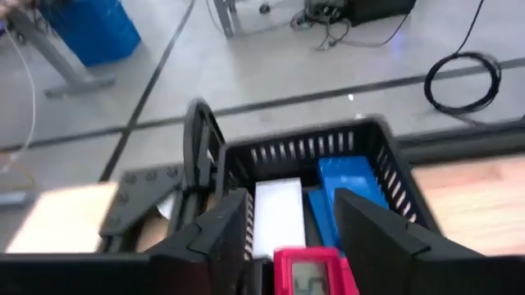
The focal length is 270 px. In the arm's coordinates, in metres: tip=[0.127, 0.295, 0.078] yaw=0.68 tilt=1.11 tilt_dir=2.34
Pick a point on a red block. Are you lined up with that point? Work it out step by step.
Red block: pixel (282, 262)
Where the gripper would land if it went straight down: (297, 243)
Offset right in the picture ≈ -0.009 m
Offset up in the picture ≈ -0.009 m
Picture right, in the arm's axes = (cos(yaw), sin(yaw)) = (cos(0.68), sin(0.68)) = (0.778, 0.629)
Picture up, in the arm's axes = (-sin(yaw), cos(yaw)) = (-0.629, 0.778)
Move = offset right · picture right + offset up · picture up = -0.009 · (0.778, 0.629) + (-0.009) · (-0.629, 0.778) = (-0.001, -0.013) m
Target = tip + move = (0.127, 0.295) + (-0.001, -0.013) = (0.126, 0.282) m
Length of the move = √((-0.001)² + (-0.013)²) = 0.013 m
Lined up (within 0.02 m)? 0.013 < 0.02, so yes
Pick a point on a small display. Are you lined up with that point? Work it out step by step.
Small display: pixel (305, 270)
Where the gripper would land if it went straight down: (297, 243)
Offset right in the picture ≈ 0.003 m
Offset up in the picture ≈ -0.013 m
Picture right, in the arm's axes = (cos(yaw), sin(yaw)) = (cos(0.68), sin(0.68)) = (0.778, 0.629)
Picture up, in the arm's axes = (-sin(yaw), cos(yaw)) = (-0.629, 0.778)
Move = offset right · picture right + offset up · picture up = 0.003 · (0.778, 0.629) + (-0.013) · (-0.629, 0.778) = (0.011, -0.008) m
Target = tip + move = (0.127, 0.295) + (0.011, -0.008) = (0.138, 0.287) m
Length of the move = √(0.011² + (-0.008)²) = 0.014 m
Lined up (within 0.02 m)? 0.014 < 0.02, so yes
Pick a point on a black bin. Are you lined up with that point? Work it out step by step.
Black bin: pixel (385, 156)
Where the gripper would land if it went straight down: (297, 243)
Offset right in the picture ≈ 0.059 m
Offset up in the picture ≈ 0.047 m
Picture right, in the arm's axes = (cos(yaw), sin(yaw)) = (cos(0.68), sin(0.68)) = (0.778, 0.629)
Picture up, in the arm's axes = (-sin(yaw), cos(yaw)) = (-0.629, 0.778)
Move = offset right · picture right + offset up · picture up = 0.059 · (0.778, 0.629) + 0.047 · (-0.629, 0.778) = (0.016, 0.074) m
Target = tip + move = (0.127, 0.295) + (0.016, 0.074) = (0.143, 0.369) m
Length of the move = √(0.016² + 0.074²) = 0.076 m
Lined up (within 0.02 m)? 0.076 ≥ 0.02, so no
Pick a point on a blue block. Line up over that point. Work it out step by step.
Blue block: pixel (349, 177)
Where the gripper would land if it went straight down: (297, 243)
Offset right in the picture ≈ 0.036 m
Offset up in the picture ≈ 0.045 m
Picture right, in the arm's axes = (cos(yaw), sin(yaw)) = (cos(0.68), sin(0.68)) = (0.778, 0.629)
Picture up, in the arm's axes = (-sin(yaw), cos(yaw)) = (-0.629, 0.778)
Move = offset right · picture right + offset up · picture up = 0.036 · (0.778, 0.629) + 0.045 · (-0.629, 0.778) = (0.000, 0.058) m
Target = tip + move = (0.127, 0.295) + (0.000, 0.058) = (0.127, 0.353) m
Length of the move = √(0.000² + 0.058²) = 0.058 m
Lined up already (within 0.02 m)? 0.058 ≥ 0.02, so no
